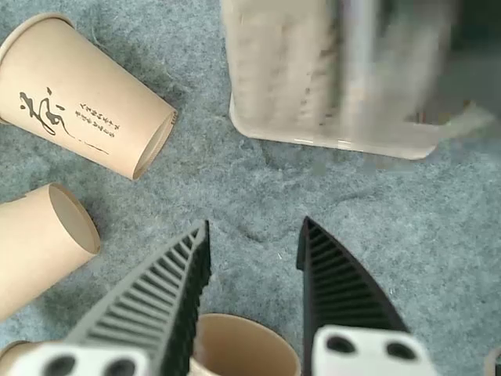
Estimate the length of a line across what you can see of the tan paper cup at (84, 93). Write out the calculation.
True span ≈ 5.7 cm
Endpoints: (46, 139), (112, 61)
Apparent span = sqrt((112 - 46)^2 + (139 - 61)^2) = 102 px
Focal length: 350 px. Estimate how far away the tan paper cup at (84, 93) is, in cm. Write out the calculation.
Depth = focal length * true span / apparent span = 350 * 5.7 / 102 = 19.6 cm
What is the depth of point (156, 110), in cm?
20.3
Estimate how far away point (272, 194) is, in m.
0.243
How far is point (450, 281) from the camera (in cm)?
23.8
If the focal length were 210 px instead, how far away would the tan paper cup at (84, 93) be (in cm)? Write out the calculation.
Depth = focal length * true span / apparent span = 210 * 5.7 / 102 = 11.7 cm
